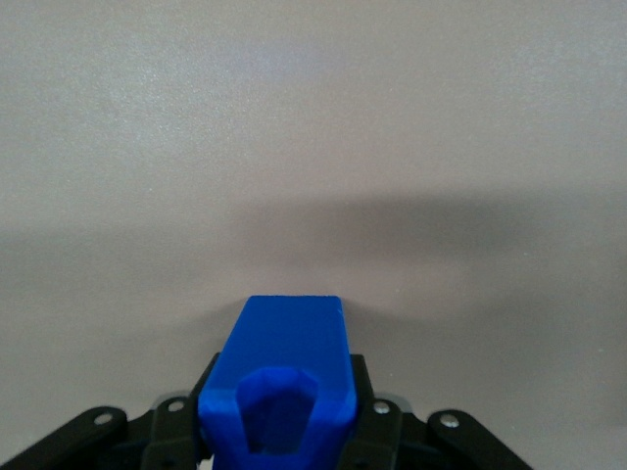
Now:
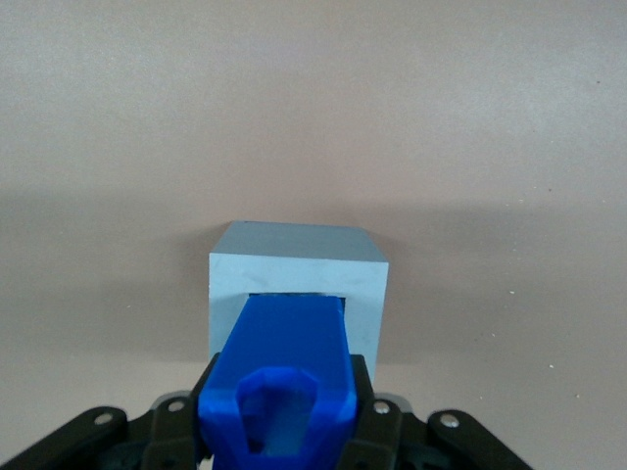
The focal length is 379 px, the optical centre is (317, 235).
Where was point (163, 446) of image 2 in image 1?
on the gripper
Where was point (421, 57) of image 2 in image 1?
out of view
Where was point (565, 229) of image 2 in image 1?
out of view
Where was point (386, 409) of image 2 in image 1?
on the gripper
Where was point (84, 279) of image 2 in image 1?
[549, 315]
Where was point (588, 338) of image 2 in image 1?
out of view
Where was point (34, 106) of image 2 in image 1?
[516, 75]
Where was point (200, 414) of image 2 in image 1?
on the gripper
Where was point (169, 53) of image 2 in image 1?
out of view
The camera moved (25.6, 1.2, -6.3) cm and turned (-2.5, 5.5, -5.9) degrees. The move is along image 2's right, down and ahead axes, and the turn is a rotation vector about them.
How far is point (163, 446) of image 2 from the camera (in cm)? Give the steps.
In image 1: it moves with the camera, so can't triangulate
Estimated depth ≈ 8.3 cm
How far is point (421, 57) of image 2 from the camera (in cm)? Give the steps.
In image 1: out of view, so can't triangulate
Estimated depth ≈ 24.5 cm
